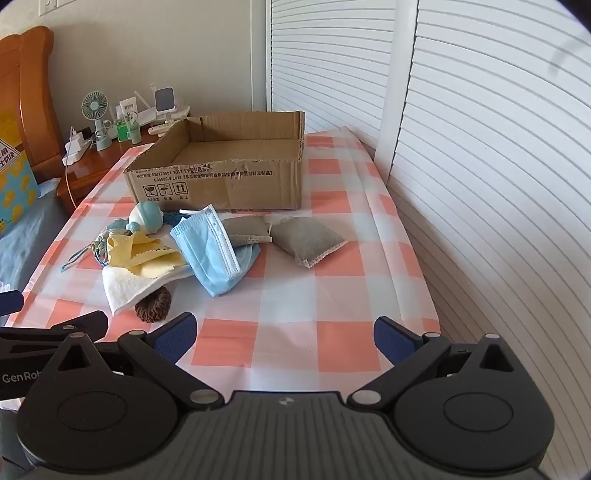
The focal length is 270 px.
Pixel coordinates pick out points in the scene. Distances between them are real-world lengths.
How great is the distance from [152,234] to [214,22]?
96.4 centimetres

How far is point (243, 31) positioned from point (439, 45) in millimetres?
897

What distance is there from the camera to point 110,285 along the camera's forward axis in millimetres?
265

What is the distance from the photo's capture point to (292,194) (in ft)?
1.167

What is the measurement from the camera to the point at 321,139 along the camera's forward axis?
0.559 m

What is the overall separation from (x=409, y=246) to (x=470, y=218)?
0.409ft

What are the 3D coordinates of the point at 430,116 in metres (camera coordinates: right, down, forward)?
(0.224, -0.215, 0.350)

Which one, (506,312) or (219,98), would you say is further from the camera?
(219,98)

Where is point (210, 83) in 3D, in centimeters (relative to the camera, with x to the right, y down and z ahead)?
(-31.7, -70.0, 94.0)

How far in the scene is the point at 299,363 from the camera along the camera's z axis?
226 mm

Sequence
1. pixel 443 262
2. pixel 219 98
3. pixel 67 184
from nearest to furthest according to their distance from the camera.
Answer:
pixel 443 262, pixel 67 184, pixel 219 98

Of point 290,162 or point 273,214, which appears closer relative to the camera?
point 290,162

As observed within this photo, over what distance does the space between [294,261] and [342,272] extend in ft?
0.185

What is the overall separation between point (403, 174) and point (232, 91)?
88.8 centimetres

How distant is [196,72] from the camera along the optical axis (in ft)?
2.898

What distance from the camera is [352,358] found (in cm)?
22.7

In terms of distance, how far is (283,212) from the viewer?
1.248ft

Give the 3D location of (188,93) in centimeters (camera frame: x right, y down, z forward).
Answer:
(-40.7, -65.3, 93.3)

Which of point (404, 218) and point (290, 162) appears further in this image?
point (404, 218)

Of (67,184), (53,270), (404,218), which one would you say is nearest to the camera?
(53,270)

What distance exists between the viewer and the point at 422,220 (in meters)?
0.448

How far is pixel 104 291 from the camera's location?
0.929 feet

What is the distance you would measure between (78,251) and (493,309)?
2.112 ft
